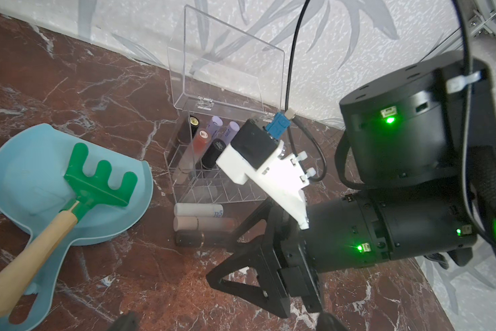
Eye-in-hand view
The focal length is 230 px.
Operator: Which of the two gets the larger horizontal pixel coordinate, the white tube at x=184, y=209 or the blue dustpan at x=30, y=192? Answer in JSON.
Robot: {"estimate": "the white tube"}
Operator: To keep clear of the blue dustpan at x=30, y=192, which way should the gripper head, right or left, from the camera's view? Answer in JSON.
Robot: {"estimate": "right"}
